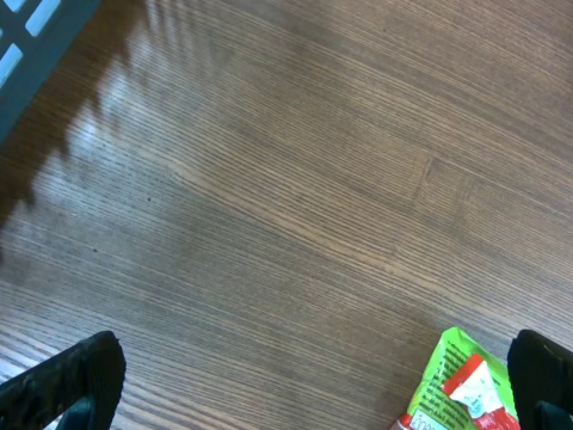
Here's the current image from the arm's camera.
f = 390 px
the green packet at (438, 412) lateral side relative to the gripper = Right
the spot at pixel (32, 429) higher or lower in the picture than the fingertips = Lower
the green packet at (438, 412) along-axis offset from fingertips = 9.5 cm
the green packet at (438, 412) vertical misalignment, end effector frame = Down 14.8 cm
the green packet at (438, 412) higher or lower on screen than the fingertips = Lower
